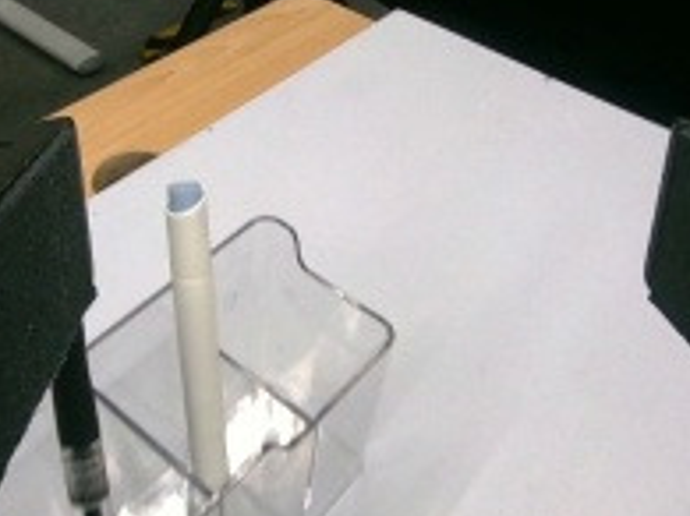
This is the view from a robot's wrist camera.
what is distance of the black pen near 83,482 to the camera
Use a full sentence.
The black pen near 83,482 sits 22.0 centimetres from the camera.

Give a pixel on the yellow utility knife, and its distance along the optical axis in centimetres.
I can't see the yellow utility knife here.

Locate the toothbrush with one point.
The camera can't see the toothbrush from here.

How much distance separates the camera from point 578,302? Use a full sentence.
The distance from the camera to point 578,302 is 39.1 centimetres.

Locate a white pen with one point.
192,344

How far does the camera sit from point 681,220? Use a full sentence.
From the viewpoint of this photo, point 681,220 is 10.2 centimetres away.

